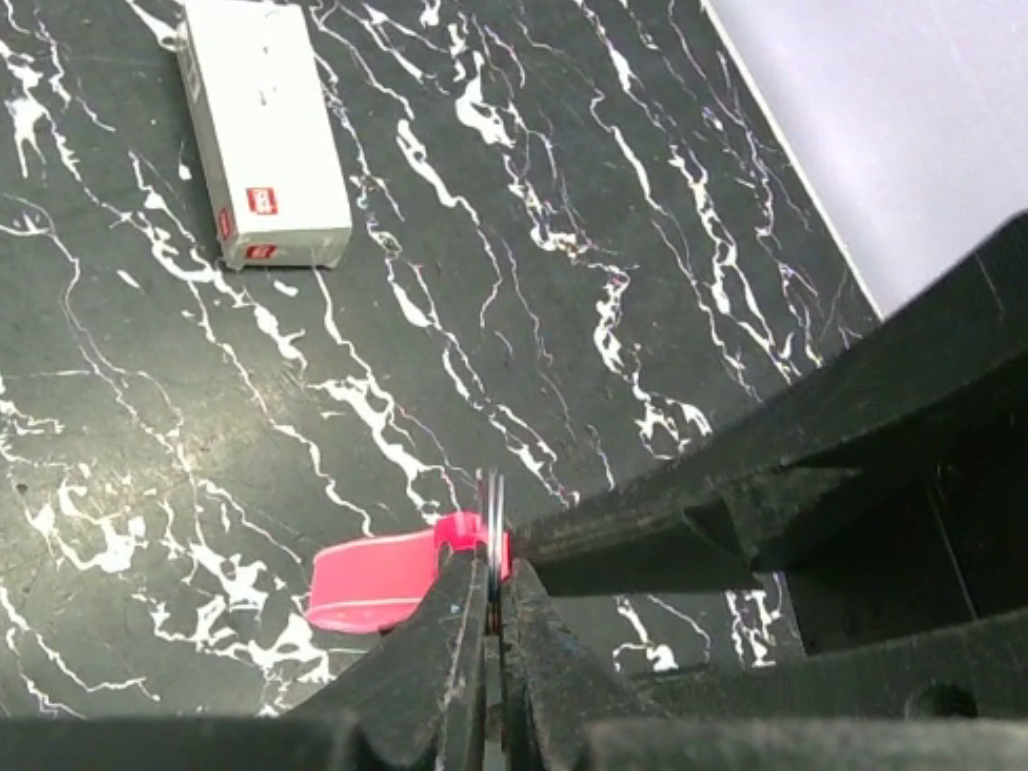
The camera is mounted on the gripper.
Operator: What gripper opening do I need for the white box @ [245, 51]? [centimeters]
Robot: approx. 5.8 centimeters
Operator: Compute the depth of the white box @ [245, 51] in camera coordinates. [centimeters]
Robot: approx. 36.4 centimeters
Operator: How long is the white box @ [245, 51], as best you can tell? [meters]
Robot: approx. 0.118 meters
